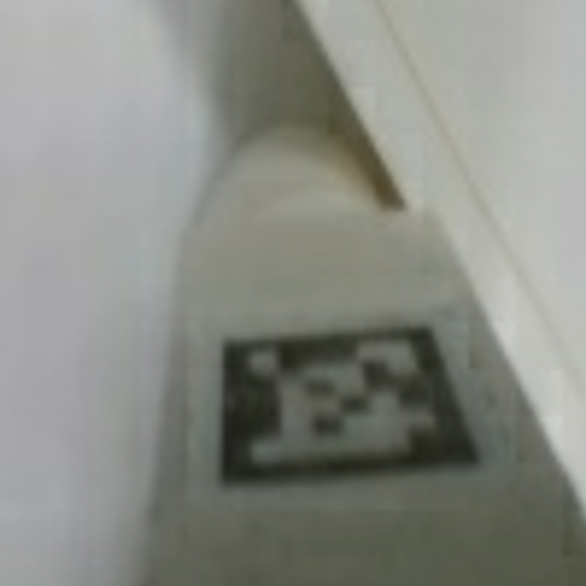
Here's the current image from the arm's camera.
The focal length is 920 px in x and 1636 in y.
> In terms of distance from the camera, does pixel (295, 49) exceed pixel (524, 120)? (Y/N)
Y.
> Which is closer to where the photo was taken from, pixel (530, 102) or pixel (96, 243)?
pixel (530, 102)
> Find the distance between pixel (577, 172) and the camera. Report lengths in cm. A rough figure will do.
11
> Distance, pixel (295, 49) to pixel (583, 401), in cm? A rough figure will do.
5
